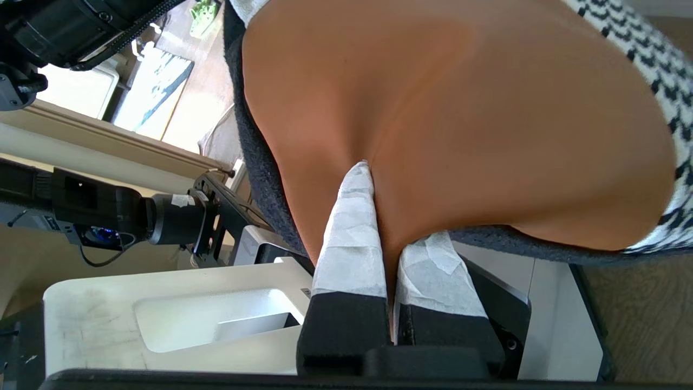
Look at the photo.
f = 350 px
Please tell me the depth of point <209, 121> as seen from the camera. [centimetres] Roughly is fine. approx. 212 cm
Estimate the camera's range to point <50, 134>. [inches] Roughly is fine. approx. 42 in
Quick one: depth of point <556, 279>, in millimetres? approx. 459 mm
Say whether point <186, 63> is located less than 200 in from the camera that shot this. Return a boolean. true
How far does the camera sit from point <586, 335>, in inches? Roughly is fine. approx. 17 in
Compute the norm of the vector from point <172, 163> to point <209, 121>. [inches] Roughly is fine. approx. 36 in
